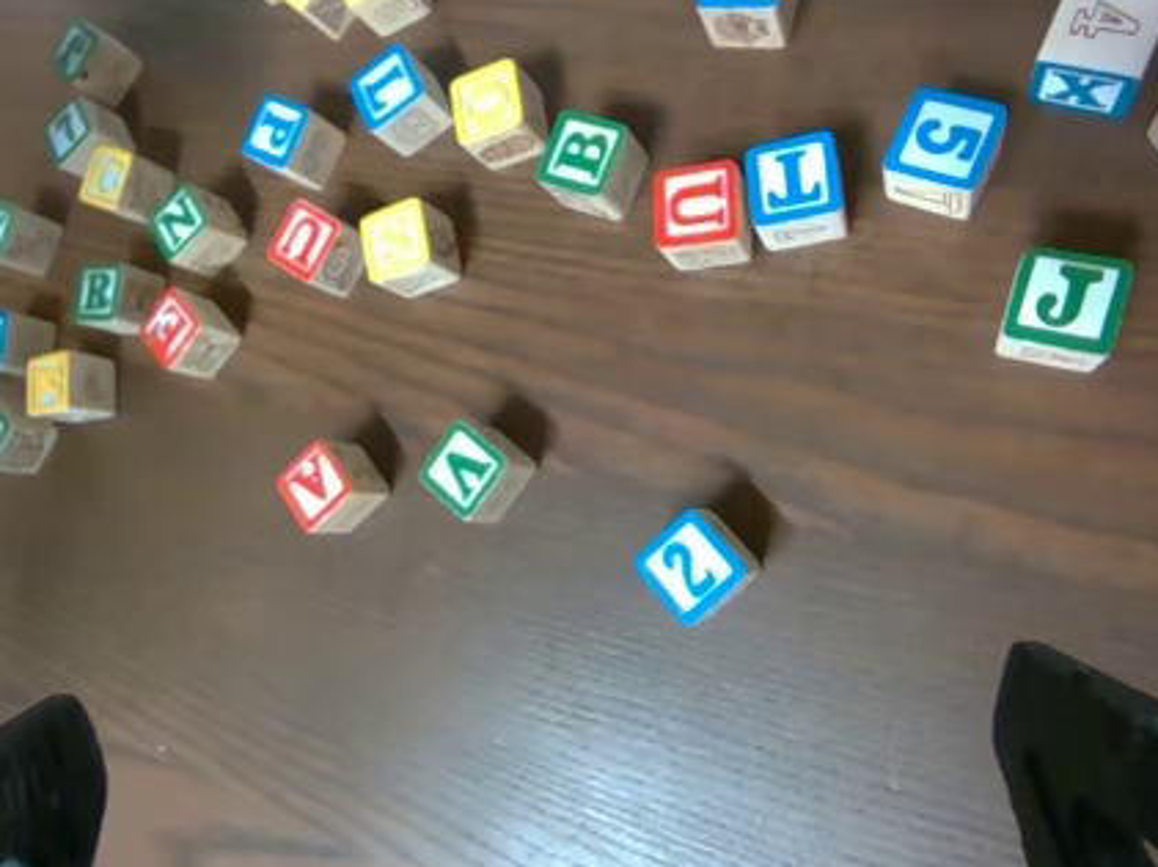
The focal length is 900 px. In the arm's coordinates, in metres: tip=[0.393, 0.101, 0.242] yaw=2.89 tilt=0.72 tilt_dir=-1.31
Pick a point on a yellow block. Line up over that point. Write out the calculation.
Yellow block: at (488, 92)
Where the gripper would land: (797, 636)
Offset right in the picture ≈ -0.106 m
Offset up in the picture ≈ 0.216 m
Picture right, in the arm's axes = (cos(yaw), sin(yaw)) = (cos(2.89), sin(2.89)) = (-0.969, 0.249)
Picture up, in the arm's axes = (-sin(yaw), cos(yaw)) = (-0.249, -0.969)
Move = offset right × picture right + offset up × picture up = -0.106 × (-0.969, 0.249) + 0.216 × (-0.249, -0.969) = (0.049, -0.236) m
Target = tip + move = (0.393, 0.101) + (0.049, -0.236) = (0.442, -0.135) m
Length of the move = √(0.049² + (-0.236)²) = 0.241 m
Lined up already (within 0.02 m)? 0.241 ≥ 0.02, so no
